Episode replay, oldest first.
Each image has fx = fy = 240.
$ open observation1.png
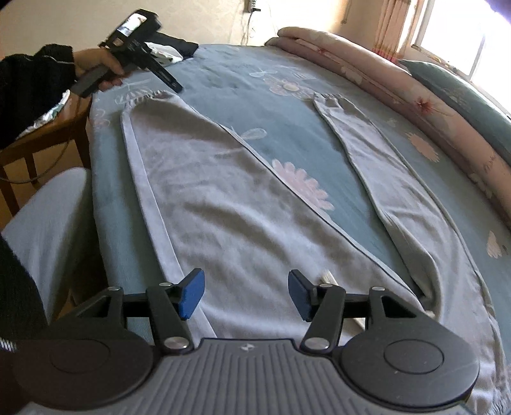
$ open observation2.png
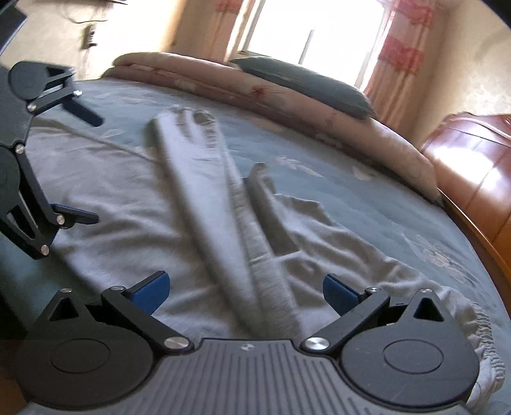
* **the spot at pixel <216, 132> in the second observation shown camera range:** 51.7 centimetres
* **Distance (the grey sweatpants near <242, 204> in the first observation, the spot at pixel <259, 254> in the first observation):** 7.9 centimetres
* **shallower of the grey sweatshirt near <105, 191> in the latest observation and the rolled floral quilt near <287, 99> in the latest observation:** The grey sweatshirt
